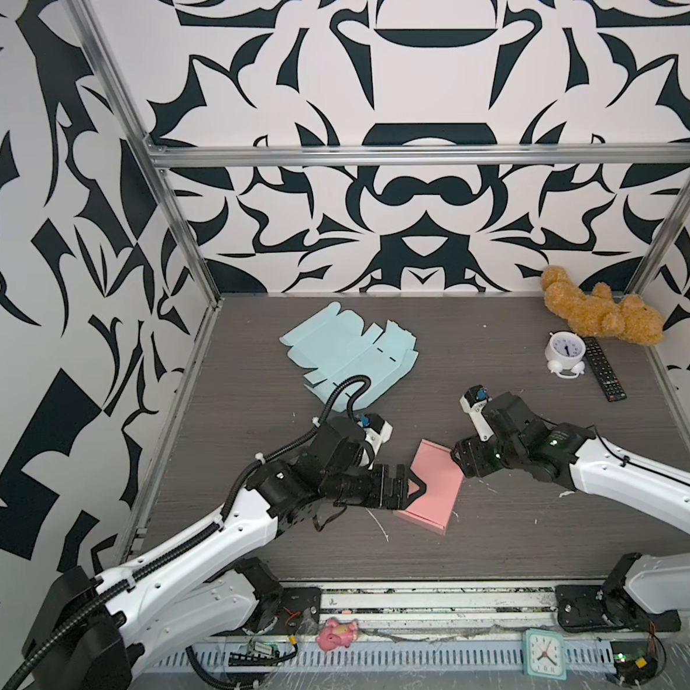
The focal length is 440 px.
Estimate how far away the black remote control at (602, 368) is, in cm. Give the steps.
Physical span ≈ 17.5 cm
Edge pixels: (584, 336), (619, 400)
Apparent span = √((619 − 584)² + (400 − 336)²) = 73 px
Distance from the camera = focal length × physical span / apparent span = 440 × 17.5 / 73 = 105.5 cm
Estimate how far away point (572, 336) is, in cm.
111.5
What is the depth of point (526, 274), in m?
1.240
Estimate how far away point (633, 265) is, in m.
1.216
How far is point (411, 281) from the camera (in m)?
1.254
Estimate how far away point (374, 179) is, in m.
1.028
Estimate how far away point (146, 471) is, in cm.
96.4
